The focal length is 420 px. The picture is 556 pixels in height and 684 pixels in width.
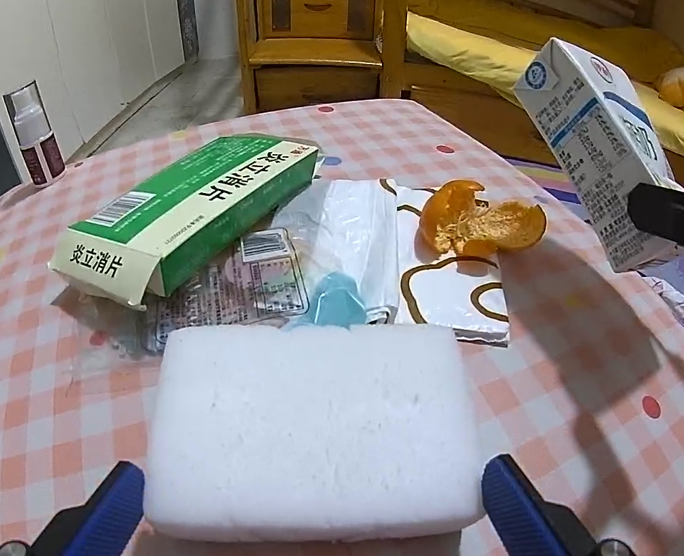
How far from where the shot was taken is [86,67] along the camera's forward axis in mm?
1191

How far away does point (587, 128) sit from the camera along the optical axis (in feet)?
0.49

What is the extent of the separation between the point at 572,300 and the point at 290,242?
0.15 metres

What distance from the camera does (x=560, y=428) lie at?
0.15 metres

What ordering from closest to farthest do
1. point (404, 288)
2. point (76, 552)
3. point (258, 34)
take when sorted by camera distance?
1. point (76, 552)
2. point (404, 288)
3. point (258, 34)

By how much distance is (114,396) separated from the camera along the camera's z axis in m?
0.15

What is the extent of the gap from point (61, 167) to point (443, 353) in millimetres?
347

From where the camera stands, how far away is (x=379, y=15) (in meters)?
1.32

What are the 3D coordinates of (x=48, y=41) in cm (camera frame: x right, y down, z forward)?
(-88.8, -81.2, 93.6)

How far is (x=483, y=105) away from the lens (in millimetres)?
1214

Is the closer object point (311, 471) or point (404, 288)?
point (311, 471)

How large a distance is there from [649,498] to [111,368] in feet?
0.79

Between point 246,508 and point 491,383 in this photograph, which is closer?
point 246,508

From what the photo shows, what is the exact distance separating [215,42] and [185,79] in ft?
1.53

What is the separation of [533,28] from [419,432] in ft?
7.97

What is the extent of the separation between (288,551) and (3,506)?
11.9 cm

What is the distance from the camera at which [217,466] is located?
0.10 meters

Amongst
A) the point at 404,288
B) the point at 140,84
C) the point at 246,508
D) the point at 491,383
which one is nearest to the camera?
the point at 246,508

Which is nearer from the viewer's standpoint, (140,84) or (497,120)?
(497,120)

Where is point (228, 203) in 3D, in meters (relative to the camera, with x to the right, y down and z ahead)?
(-0.053, -0.037, 0.194)

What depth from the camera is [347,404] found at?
12.1 cm

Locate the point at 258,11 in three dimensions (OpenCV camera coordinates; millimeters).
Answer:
(-281, -1012, 1325)

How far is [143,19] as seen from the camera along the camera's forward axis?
60.36 inches
